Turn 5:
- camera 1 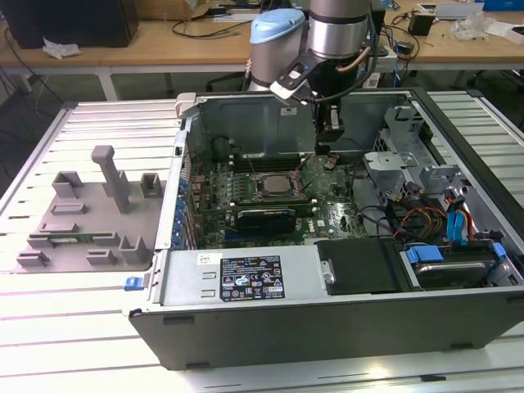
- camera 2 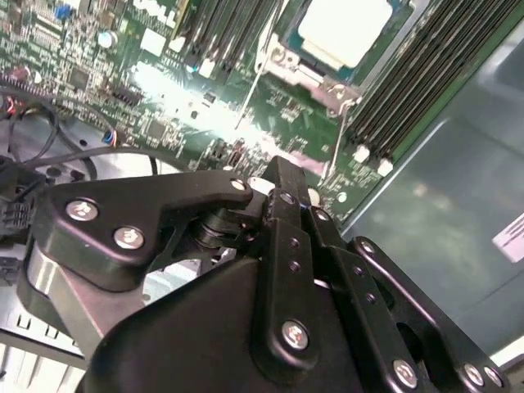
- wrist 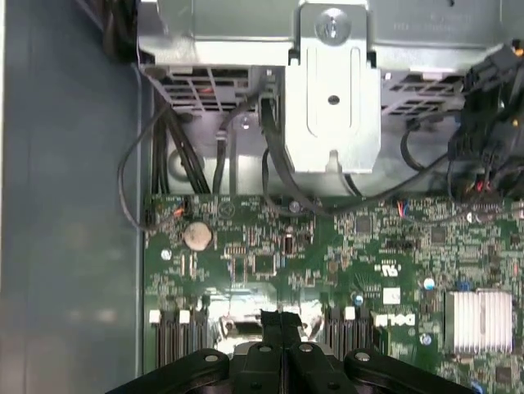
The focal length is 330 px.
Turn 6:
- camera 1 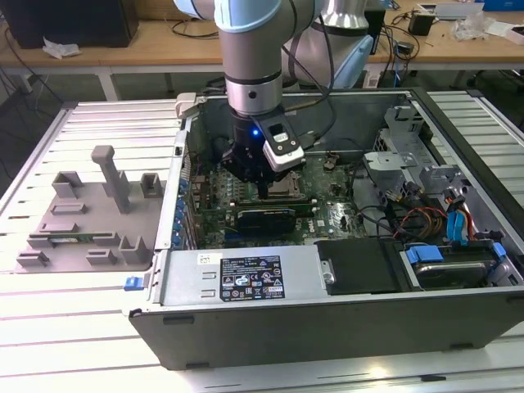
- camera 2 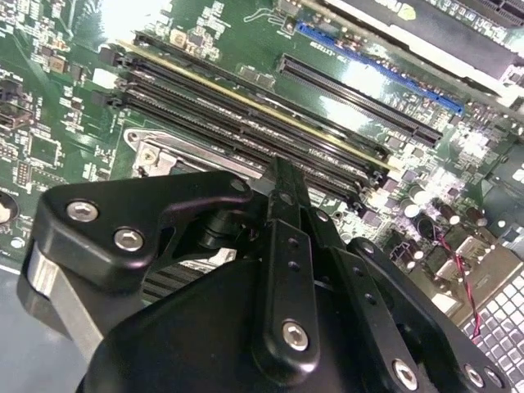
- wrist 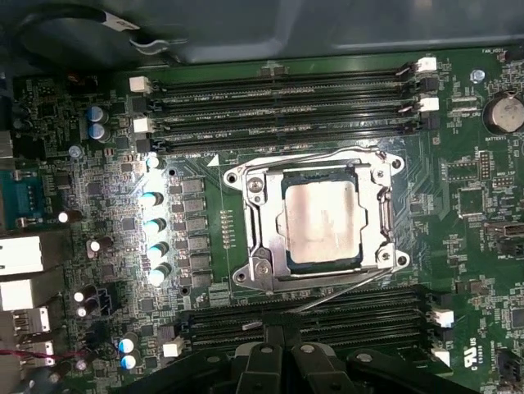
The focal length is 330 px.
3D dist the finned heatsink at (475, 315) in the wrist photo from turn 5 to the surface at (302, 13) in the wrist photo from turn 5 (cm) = 23.8
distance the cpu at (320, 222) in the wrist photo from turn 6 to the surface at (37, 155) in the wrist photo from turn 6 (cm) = 15.5
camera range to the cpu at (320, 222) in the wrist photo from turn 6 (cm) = 17.9
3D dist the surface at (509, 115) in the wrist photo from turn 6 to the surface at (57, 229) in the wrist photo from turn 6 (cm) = 25.7
